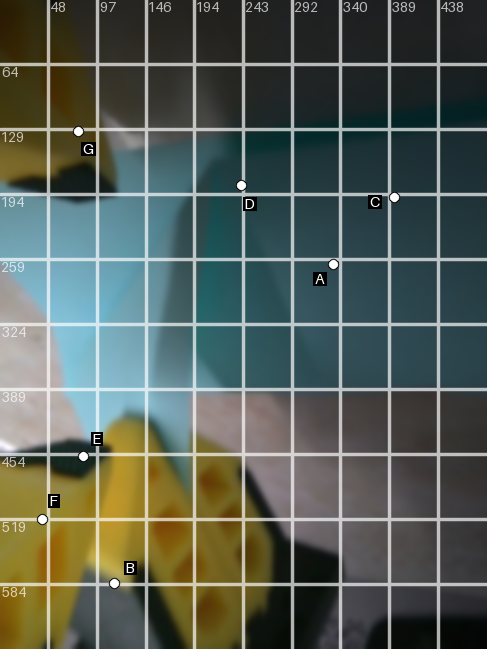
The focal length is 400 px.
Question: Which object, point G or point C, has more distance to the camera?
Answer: Point C

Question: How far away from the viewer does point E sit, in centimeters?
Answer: 8.6 cm

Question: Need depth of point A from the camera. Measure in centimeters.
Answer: 12.0 cm

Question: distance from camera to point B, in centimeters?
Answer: 9.4 cm

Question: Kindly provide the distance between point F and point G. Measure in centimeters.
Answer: 6.6 cm

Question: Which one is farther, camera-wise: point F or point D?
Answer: Point D

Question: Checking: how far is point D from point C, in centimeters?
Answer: 3.9 cm

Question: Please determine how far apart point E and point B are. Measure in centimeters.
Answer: 3.5 cm

